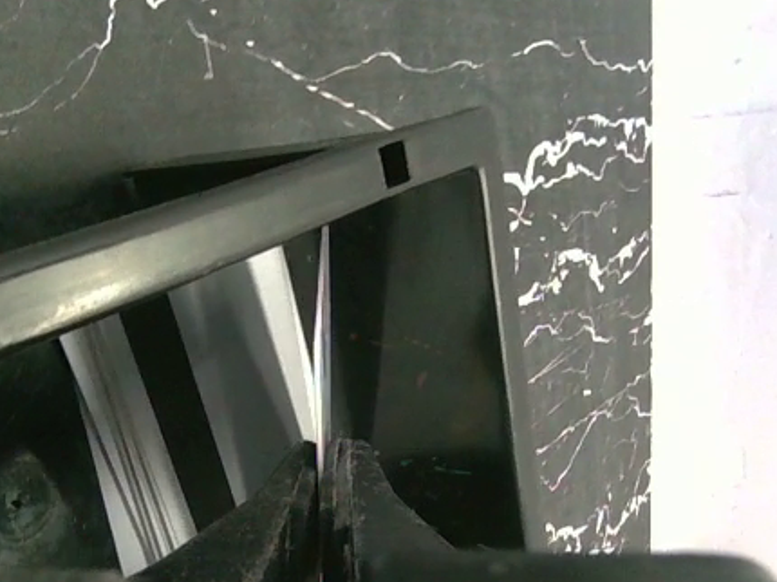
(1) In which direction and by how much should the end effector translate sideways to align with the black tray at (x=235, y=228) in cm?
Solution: About 0.9 centimetres left.
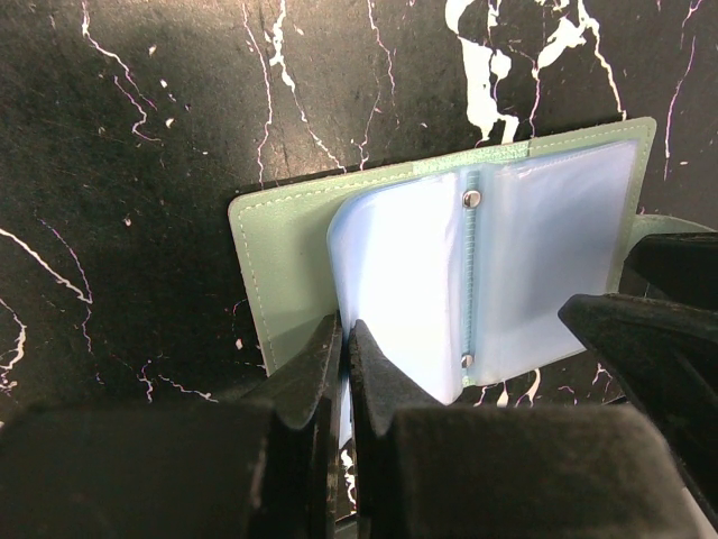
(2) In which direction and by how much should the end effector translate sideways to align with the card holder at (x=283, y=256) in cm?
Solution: About 1.9 centimetres left.
